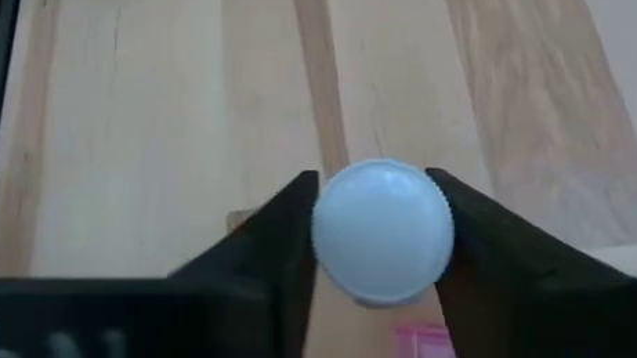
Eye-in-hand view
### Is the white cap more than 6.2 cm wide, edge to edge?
No.

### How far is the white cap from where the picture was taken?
7.9 cm, roughly.

